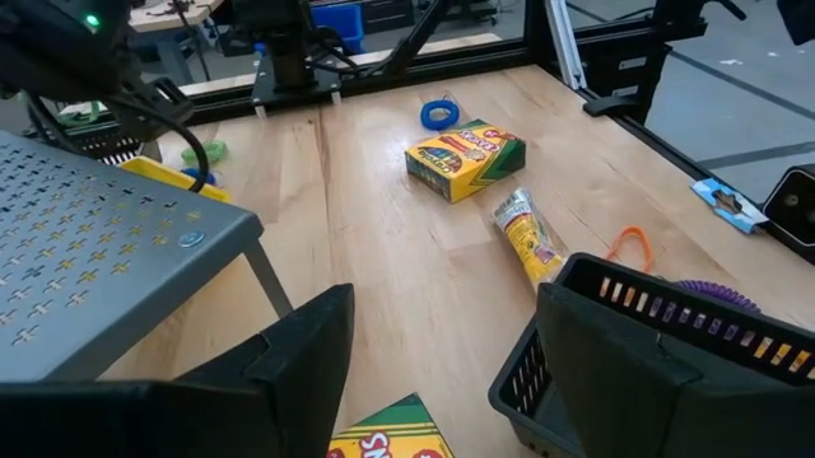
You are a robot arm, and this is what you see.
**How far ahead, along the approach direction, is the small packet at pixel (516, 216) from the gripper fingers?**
20.3 cm

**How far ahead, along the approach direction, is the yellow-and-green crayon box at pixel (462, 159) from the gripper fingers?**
29.1 cm

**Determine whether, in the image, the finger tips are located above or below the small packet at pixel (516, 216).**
below

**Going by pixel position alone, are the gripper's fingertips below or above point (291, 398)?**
above

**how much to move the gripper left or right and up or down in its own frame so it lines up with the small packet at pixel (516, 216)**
right: 6.9 cm; down: 4.0 cm

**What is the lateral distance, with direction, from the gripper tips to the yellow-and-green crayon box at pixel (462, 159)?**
right: 3.7 cm

